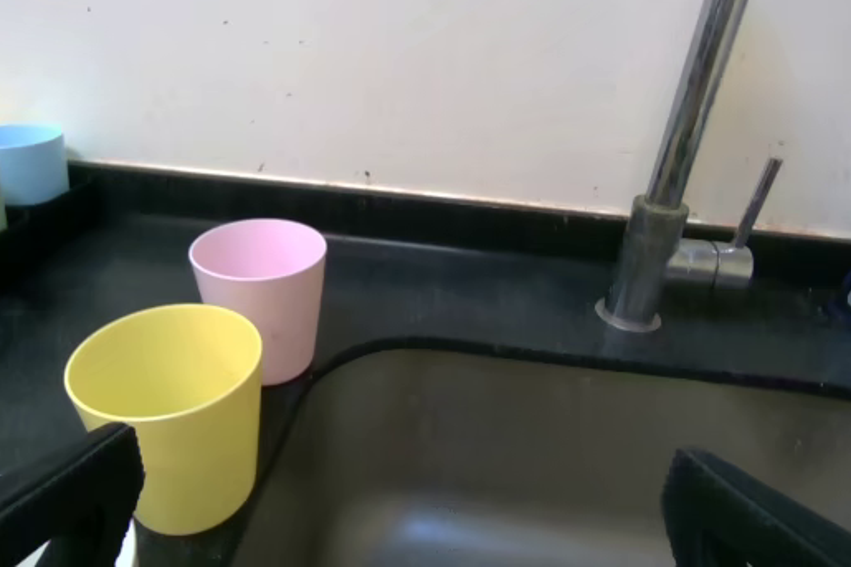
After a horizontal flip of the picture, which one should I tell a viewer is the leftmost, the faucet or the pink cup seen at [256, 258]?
the faucet

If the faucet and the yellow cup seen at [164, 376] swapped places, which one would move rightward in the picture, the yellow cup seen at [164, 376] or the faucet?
the yellow cup

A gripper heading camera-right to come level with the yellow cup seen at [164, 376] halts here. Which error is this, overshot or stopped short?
overshot

